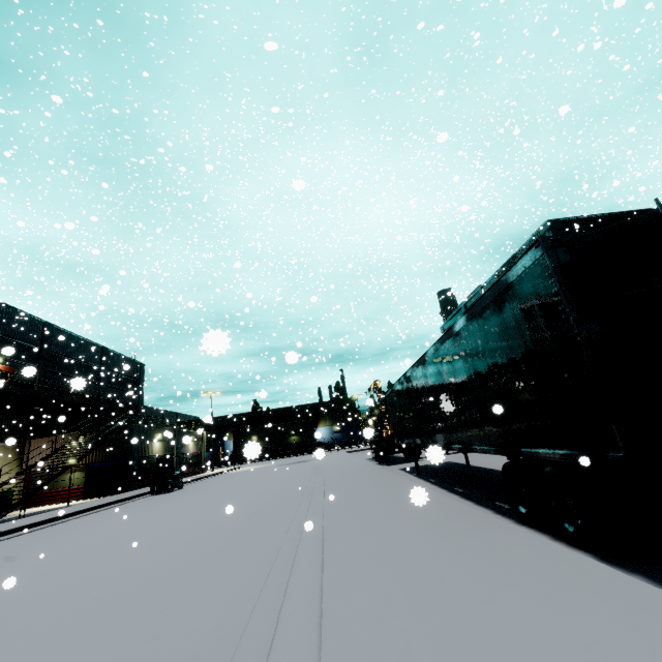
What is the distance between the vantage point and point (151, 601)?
4289 mm

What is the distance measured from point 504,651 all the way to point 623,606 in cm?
98

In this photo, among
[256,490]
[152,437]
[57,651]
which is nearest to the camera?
[57,651]

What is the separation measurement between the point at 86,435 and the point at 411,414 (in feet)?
81.3

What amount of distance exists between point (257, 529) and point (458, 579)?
5.79 m

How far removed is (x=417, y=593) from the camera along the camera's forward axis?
2883 mm

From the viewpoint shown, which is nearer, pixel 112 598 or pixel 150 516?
pixel 112 598

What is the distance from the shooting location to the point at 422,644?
7.15 feet

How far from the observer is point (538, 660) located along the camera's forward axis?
6.26ft

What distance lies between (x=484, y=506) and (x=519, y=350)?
4.27 m

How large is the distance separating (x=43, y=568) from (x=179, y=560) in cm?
339

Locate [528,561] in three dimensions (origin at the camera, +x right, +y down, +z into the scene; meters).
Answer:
(1.91, 2.23, 3.21)

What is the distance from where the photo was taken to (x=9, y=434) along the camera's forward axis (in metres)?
23.3

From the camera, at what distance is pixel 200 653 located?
9.70 ft

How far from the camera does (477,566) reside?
3252mm

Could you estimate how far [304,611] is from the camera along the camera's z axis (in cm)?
276

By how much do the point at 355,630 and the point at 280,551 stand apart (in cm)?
326

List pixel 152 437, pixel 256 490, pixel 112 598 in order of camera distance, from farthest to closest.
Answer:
1. pixel 152 437
2. pixel 256 490
3. pixel 112 598

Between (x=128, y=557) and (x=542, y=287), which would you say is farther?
(x=128, y=557)

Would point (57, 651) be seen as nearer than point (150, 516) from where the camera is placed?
Yes

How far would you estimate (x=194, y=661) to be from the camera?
9.32ft

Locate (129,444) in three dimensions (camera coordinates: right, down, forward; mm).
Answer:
(-15879, 8940, 26125)

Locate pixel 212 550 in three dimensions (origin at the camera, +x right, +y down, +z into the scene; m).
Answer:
(-2.25, 4.18, 6.30)
